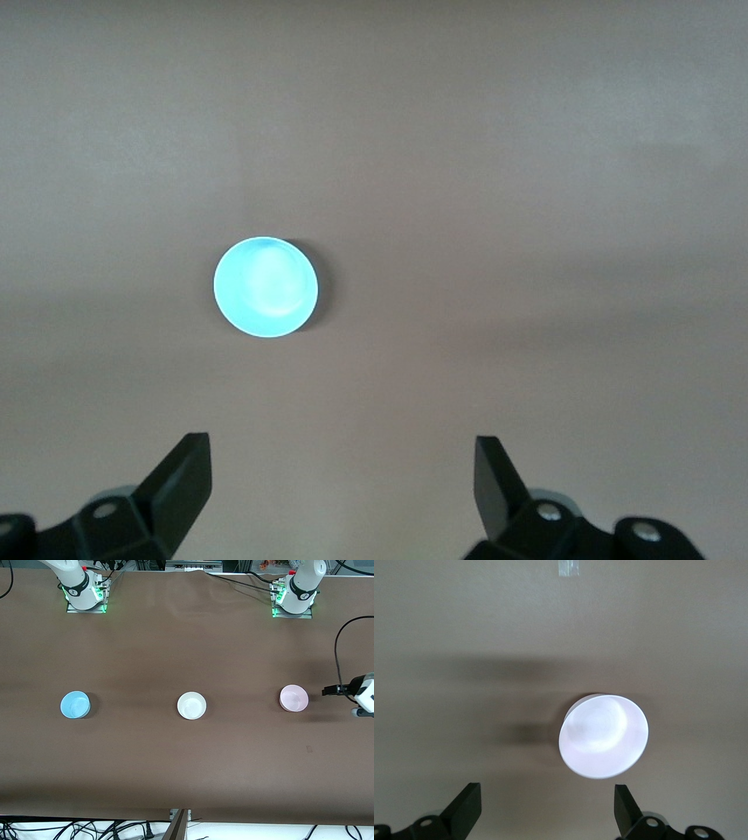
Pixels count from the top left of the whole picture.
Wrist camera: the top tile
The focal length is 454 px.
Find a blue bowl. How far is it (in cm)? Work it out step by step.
Location: (266, 288)
Edge pixels: (212, 288), (318, 288)
Apparent size = 318 - 212 = 106 px
Actual size ≈ 12.3 cm
Depth = focal length * actual size / apparent size = 454 * 12.3 / 106 = 52.7 cm
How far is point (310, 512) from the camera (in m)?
0.616
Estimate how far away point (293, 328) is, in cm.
54.1
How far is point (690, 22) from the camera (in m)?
0.502
